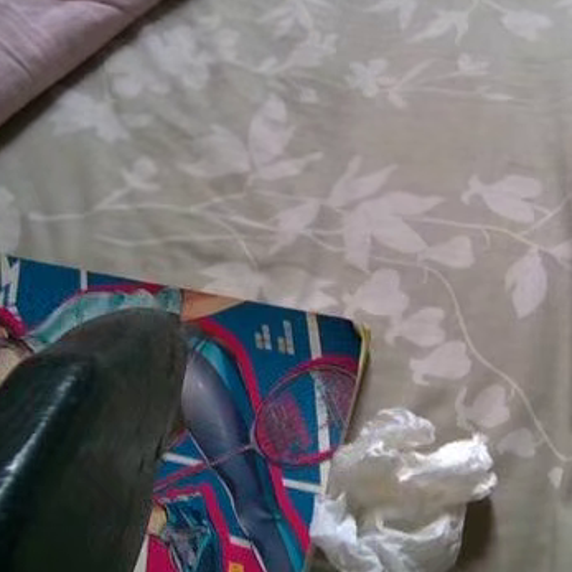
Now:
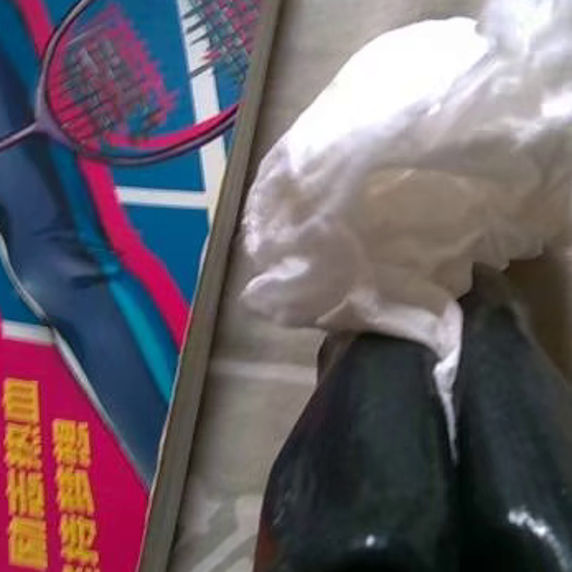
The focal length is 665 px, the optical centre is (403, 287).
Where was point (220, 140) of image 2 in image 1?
[328, 461]
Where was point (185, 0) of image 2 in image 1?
[318, 391]
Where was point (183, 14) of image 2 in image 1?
[317, 398]
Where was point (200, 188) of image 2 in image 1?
[318, 483]
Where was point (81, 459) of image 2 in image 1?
out of view
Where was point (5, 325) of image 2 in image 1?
[231, 538]
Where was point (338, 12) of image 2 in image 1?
[387, 394]
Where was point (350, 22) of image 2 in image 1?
[392, 399]
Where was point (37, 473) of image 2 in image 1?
out of view
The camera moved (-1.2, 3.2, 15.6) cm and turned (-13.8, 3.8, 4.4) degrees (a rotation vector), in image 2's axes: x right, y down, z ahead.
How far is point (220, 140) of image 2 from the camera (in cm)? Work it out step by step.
In image 1: (328, 461)
Lens distortion: small
Corrected for the turn = (328, 461) rotated by (13.8, -3.8, -4.4) degrees = (293, 305)
Shift in y = 305 − 140 = 165 px
Pixels from centre = 305 − 287 = 18 px
Depth = (focal length × move down − pixels from centre × move ahead) ÷ shift = (665 × 3.2 − 18 × 15.6) ÷ 165 = (2128 − 280.8) ÷ 165 = 1847.2 ÷ 165 = 11.2 cm
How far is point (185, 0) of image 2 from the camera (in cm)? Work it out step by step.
In image 1: (318, 391)
Lens distortion: small
Corrected for the turn = (318, 391) rotated by (13.8, -3.8, -4.4) degrees = (276, 238)
Shift in y = 238 − 0 = 238 px
Pixels from centre = 238 − 287 = -49 px
Depth = (focal length × move down − pixels from centre × move ahead) ÷ shift = (665 × 3.2 − (-49) × 15.6) ÷ 238 = (2128 − (-764.4)) ÷ 238 = 2892.4 ÷ 238 = 12.2 cm
